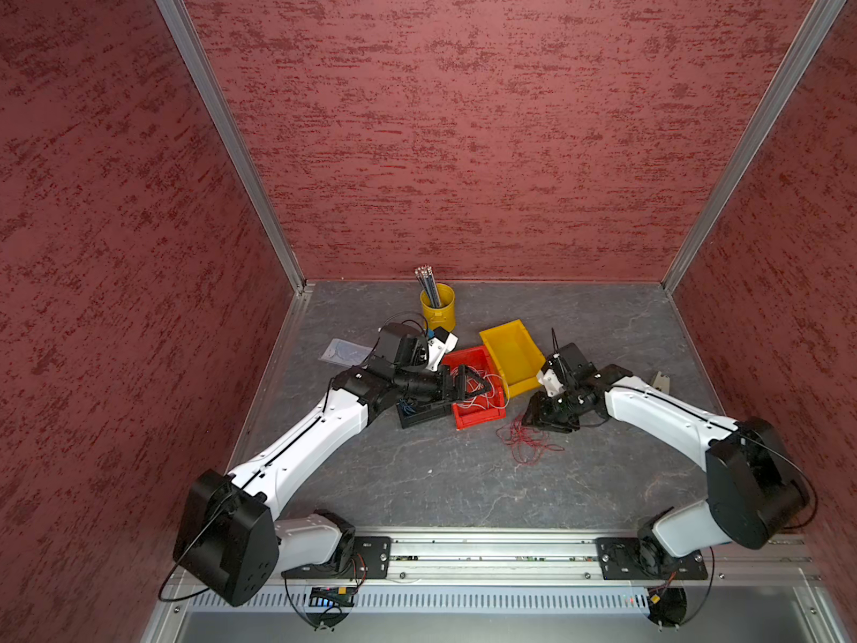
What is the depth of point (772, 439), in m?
0.46
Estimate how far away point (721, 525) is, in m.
0.48
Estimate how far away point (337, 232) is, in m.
1.12
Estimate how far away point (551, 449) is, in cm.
89.9
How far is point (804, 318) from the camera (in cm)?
77.7
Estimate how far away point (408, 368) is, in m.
0.67
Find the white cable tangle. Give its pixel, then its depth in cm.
(490, 450), 89.5 cm
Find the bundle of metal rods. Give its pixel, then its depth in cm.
(425, 273), 101.1 cm
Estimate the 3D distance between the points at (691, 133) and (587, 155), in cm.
23.8
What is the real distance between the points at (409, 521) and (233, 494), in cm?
44.9
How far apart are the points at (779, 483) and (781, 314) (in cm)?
51.6
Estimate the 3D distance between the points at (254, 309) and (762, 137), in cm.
130.3
